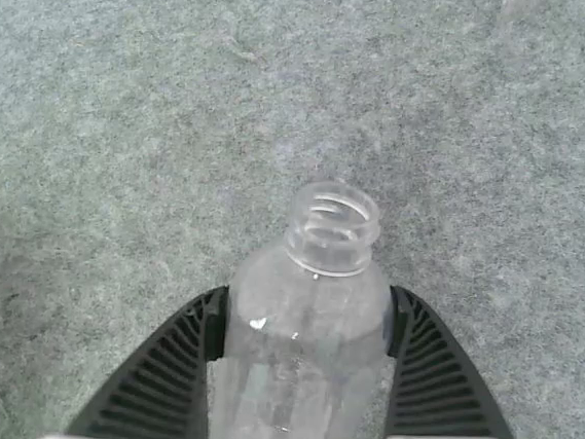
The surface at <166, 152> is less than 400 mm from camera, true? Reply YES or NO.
YES
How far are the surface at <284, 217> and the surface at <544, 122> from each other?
Just about 15 cm.
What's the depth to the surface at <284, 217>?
It's about 25 cm away.
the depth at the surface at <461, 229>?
It's about 24 cm away.
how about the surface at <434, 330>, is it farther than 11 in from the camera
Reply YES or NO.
NO
